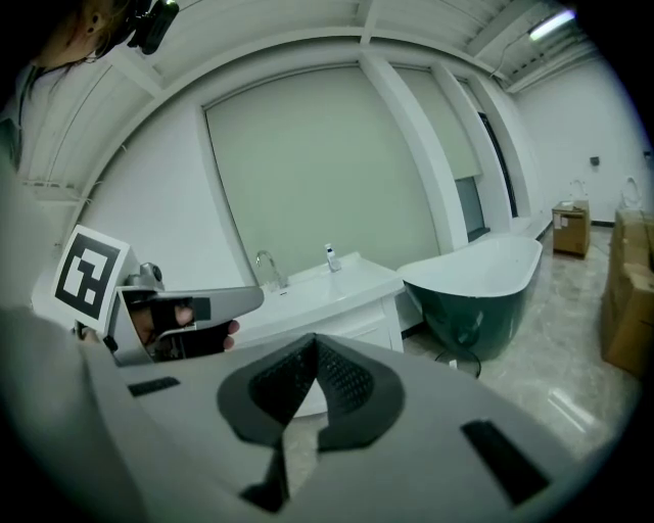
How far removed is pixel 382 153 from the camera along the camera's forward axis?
0.984 meters

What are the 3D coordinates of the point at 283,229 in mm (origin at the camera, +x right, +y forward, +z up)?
(-263, 1040, 225)

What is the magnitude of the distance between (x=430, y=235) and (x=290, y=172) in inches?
46.58

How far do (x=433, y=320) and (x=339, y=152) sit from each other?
122.1 cm

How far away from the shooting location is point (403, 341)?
1.025 m

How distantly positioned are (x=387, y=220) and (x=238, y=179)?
113.0 centimetres

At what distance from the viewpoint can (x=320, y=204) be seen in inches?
40.41

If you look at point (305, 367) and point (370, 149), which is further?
point (370, 149)

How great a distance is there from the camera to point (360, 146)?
96.9cm

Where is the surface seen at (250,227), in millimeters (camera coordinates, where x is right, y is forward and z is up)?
(-499, 1024, 245)

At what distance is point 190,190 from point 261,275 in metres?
0.792

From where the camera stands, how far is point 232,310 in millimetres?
124

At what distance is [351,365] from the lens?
0.069 m

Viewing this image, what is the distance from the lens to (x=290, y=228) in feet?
3.414

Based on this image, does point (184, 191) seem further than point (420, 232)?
No

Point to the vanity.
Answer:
[328, 296]

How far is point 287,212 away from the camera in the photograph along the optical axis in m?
1.023

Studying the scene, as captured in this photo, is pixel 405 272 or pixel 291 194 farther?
pixel 291 194
